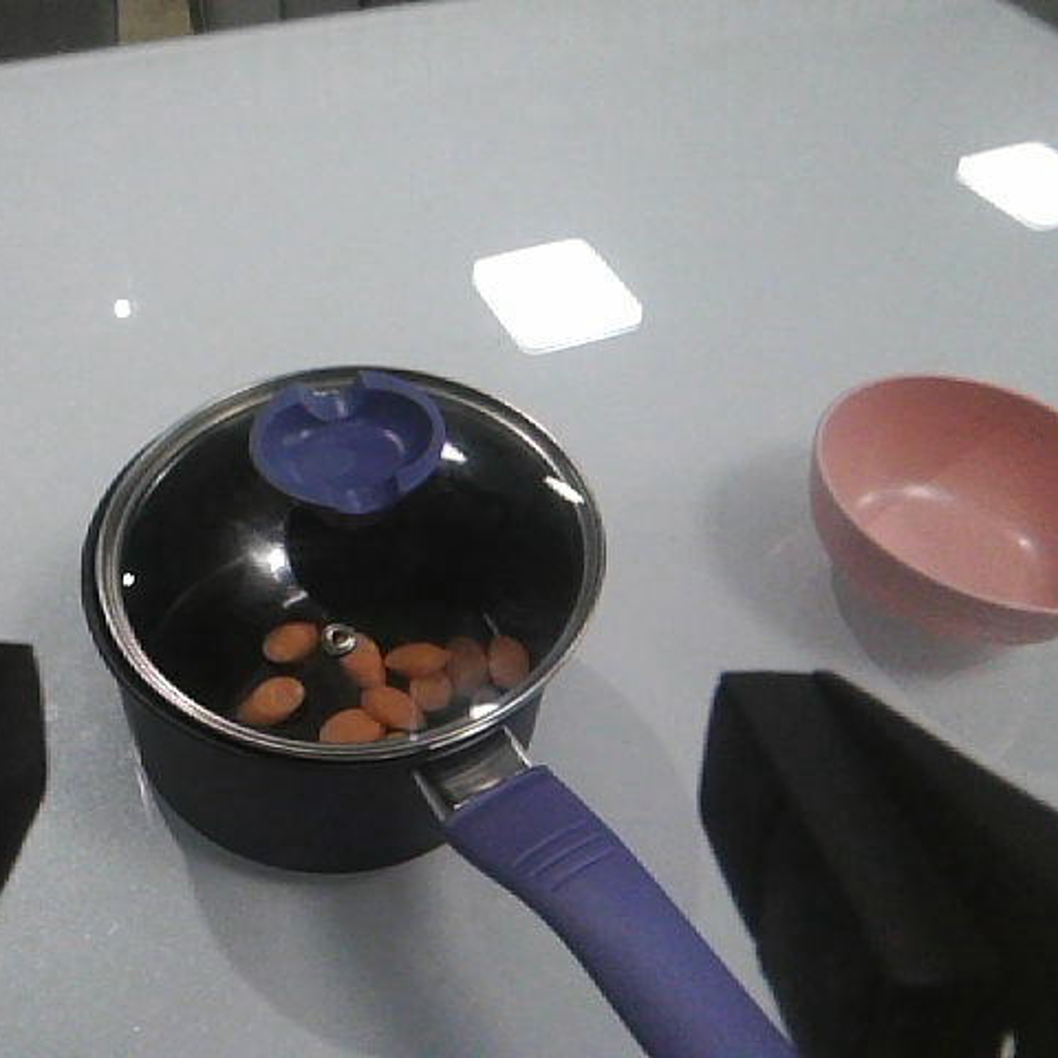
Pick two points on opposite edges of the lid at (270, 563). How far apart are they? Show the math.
Actual size ≈ 16.7 cm
Edges: (91, 563), (602, 563)
Apparent size = 602 - 91 = 511 px
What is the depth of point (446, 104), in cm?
75.3
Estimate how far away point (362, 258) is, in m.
0.627
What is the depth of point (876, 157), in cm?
72.8
